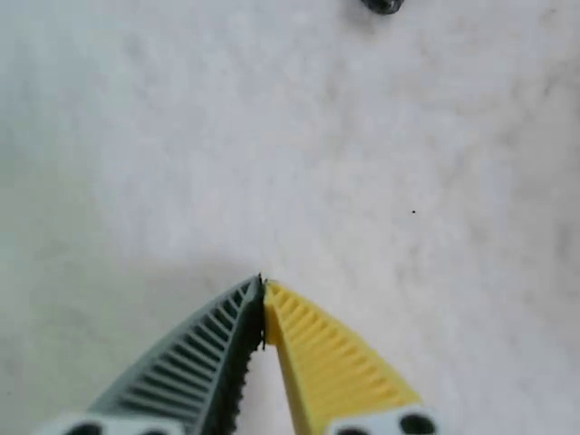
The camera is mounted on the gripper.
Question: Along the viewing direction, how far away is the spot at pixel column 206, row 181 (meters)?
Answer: Looking through the camera, the spot at pixel column 206, row 181 is about 0.151 m away.

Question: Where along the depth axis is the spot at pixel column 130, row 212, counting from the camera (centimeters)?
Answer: Looking through the camera, the spot at pixel column 130, row 212 is about 15.0 cm away.

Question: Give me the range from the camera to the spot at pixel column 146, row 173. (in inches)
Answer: The camera sees the spot at pixel column 146, row 173 at a depth of 6.0 in.

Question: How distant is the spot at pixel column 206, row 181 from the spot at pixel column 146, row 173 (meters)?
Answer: The segment joining the spot at pixel column 146, row 173 and the spot at pixel column 206, row 181 has a length of 0.023 m.

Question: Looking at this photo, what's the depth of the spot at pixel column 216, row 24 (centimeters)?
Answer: The range from the camera to the spot at pixel column 216, row 24 is 16.3 cm.

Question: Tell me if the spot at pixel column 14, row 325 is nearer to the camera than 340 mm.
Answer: yes

